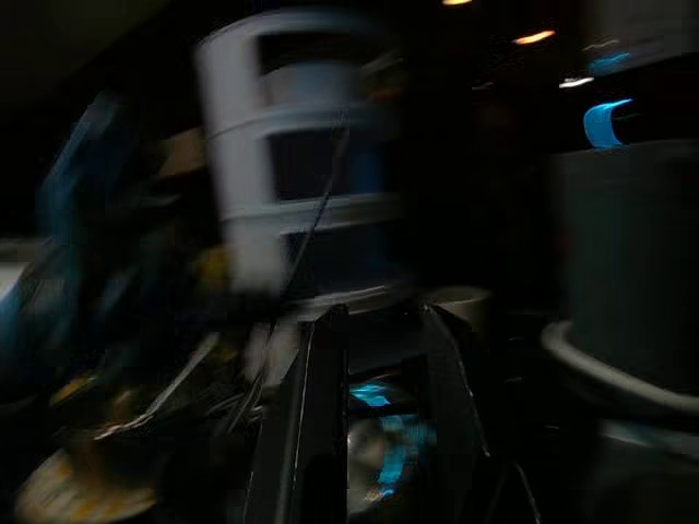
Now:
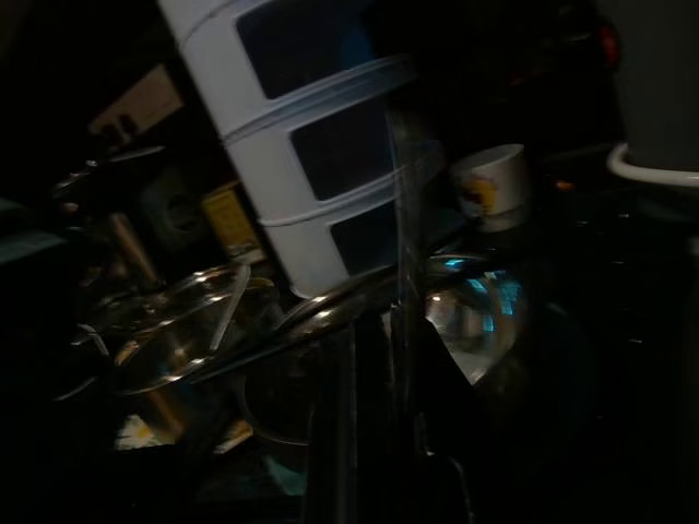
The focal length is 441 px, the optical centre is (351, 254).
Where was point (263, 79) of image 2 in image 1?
[272, 184]
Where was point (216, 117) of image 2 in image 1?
[224, 202]
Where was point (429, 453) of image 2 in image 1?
on the gripper
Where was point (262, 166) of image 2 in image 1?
[250, 254]
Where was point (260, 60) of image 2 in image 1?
[273, 169]
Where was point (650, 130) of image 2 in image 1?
[580, 318]
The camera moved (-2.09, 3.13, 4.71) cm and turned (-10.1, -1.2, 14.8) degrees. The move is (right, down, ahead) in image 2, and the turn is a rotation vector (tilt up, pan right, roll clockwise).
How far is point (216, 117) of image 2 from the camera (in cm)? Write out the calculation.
Same point in image 1: (224, 202)
Lens distortion: small
Without the rotation = (224, 202) rotated by (10.1, 1.2, -14.8) degrees = (211, 157)
Shift in y = 157 - 117 = 40 px
Pixels from centre = 157 - 254 = -97 px
Depth = (focal length * move down - pixels from centre * move ahead) / shift = (441 * 3.13 - (-97) * 4.71) / 40 = (1380.33 - (-456.87)) / 40 = 1837.2 / 40 = 45.9 cm
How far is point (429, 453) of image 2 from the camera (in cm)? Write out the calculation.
Same point in image 1: it moves with the camera, so can't triangulate
Depth: about 6.3 cm
